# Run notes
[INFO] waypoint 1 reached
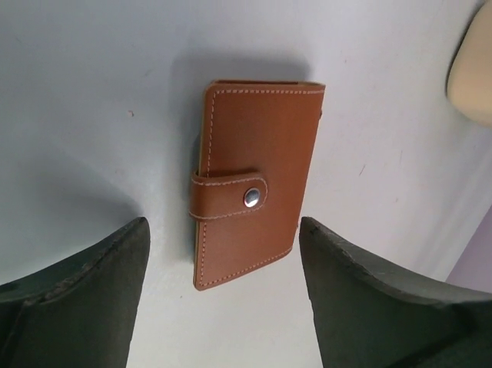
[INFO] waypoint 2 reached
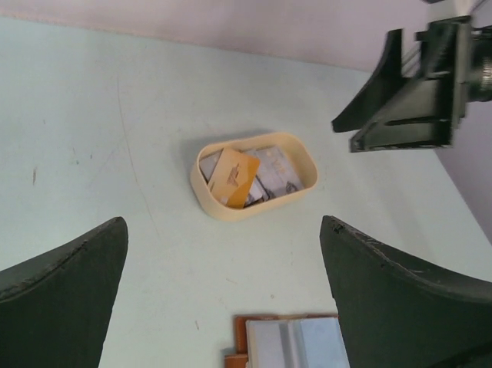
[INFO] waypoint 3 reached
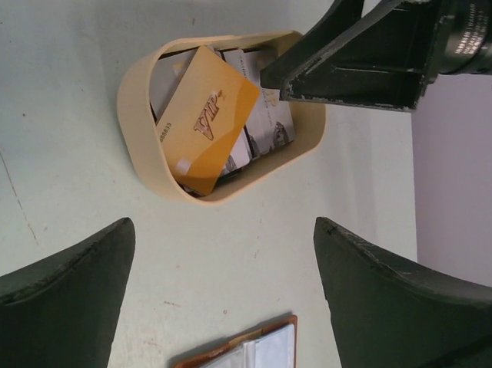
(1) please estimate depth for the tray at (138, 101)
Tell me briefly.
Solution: Approximately 17.5 cm.
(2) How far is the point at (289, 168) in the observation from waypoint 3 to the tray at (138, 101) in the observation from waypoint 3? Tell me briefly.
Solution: Somewhere around 19.8 cm.
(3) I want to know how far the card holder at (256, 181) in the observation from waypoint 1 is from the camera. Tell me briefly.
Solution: 16.1 cm, roughly.
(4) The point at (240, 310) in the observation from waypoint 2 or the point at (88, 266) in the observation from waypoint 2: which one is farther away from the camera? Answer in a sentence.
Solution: The farther one is the point at (240, 310) in the observation from waypoint 2.
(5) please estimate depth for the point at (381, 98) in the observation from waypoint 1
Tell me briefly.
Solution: 25.2 cm from the camera.
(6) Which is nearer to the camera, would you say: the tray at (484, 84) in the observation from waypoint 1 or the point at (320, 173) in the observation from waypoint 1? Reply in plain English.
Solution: The point at (320, 173) in the observation from waypoint 1, by the look of it.
